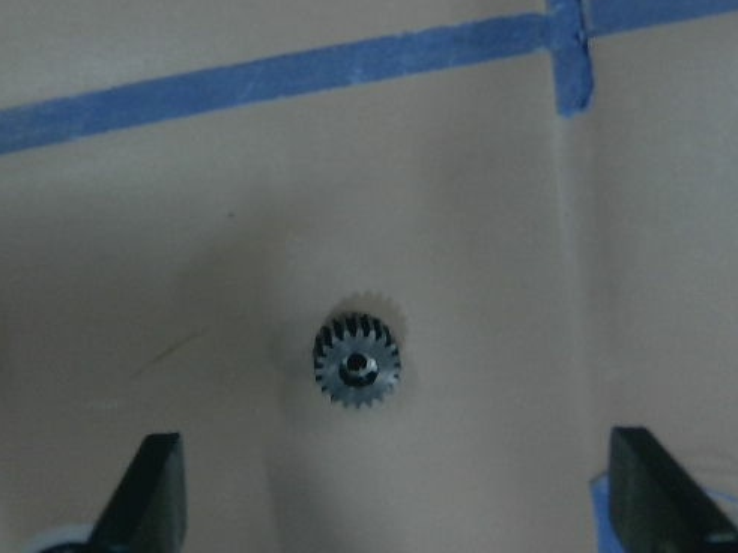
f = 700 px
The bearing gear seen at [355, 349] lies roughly 26 millimetres from the fingertips.
